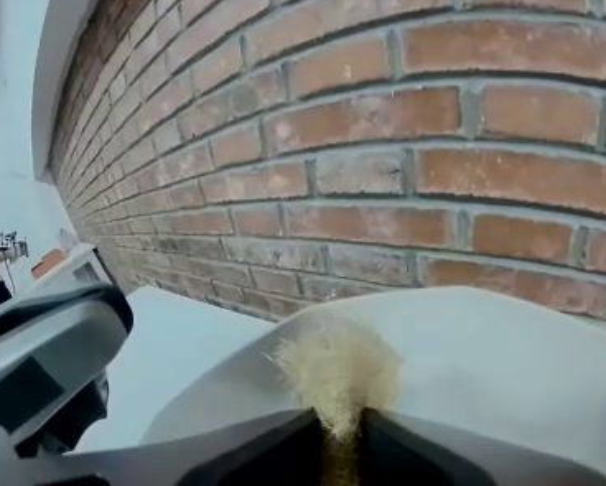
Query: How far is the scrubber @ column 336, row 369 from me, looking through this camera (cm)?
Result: Depth: 9.1 cm.
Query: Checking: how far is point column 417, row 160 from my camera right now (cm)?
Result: Estimated at 23.5 cm.
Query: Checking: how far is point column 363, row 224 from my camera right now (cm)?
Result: Roughly 30.3 cm.
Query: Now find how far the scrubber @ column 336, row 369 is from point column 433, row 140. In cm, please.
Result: It comes to 22.8 cm.
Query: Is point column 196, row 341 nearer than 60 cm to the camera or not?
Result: yep
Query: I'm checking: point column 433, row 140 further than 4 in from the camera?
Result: yep
